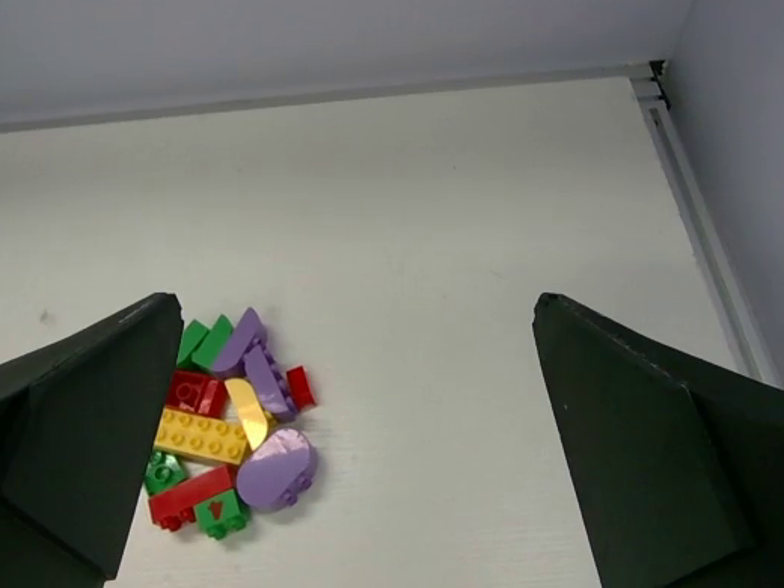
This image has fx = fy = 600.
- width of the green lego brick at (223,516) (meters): 0.034
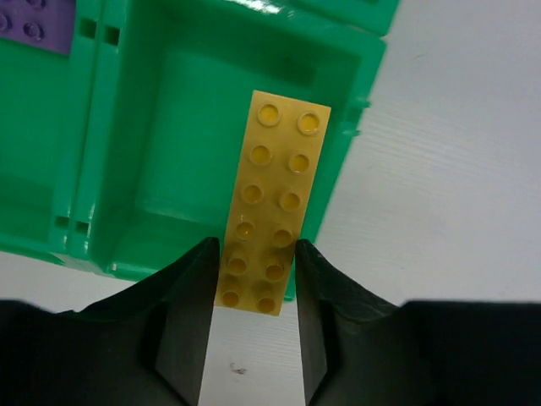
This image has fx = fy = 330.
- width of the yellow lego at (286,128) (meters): 0.030
